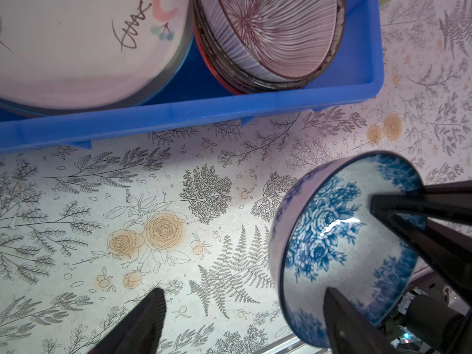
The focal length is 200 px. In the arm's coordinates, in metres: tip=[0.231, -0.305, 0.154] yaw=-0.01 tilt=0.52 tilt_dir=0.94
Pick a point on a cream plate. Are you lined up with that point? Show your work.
Cream plate: at (61, 53)
Where the gripper would land: (203, 225)
Gap right in the image ≈ -0.110 m
Gap up in the image ≈ 0.144 m
Image right, in the arm's axes = (cos(yaw), sin(yaw)) = (cos(-0.01), sin(-0.01)) = (1.000, -0.010)
Image up, in the arm's axes = (-sin(yaw), cos(yaw)) = (0.010, 1.000)
Move = gap right × image right + gap up × image up = -0.110 × (1.000, -0.010) + 0.144 × (0.010, 1.000) = (-0.109, 0.145) m
Goal = tip + move = (0.231, -0.305) + (-0.109, 0.145) = (0.122, -0.160) m
Length of the move = √((-0.109)² + 0.145²) = 0.181 m
Lined up (within 0.02 m)? 0.181 ≥ 0.02, so no
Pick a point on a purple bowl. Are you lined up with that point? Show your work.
Purple bowl: at (271, 35)
Where the gripper would land: (203, 225)
Gap right in the image ≈ 0.055 m
Gap up in the image ≈ 0.173 m
Image right, in the arm's axes = (cos(yaw), sin(yaw)) = (cos(-0.01), sin(-0.01)) = (1.000, -0.010)
Image up, in the arm's axes = (-sin(yaw), cos(yaw)) = (0.010, 1.000)
Move = gap right × image right + gap up × image up = 0.055 × (1.000, -0.010) + 0.173 × (0.010, 1.000) = (0.057, 0.172) m
Goal = tip + move = (0.231, -0.305) + (0.057, 0.172) = (0.288, -0.133) m
Length of the move = √(0.057² + 0.172²) = 0.181 m
Lined up (within 0.02 m)? 0.181 ≥ 0.02, so no
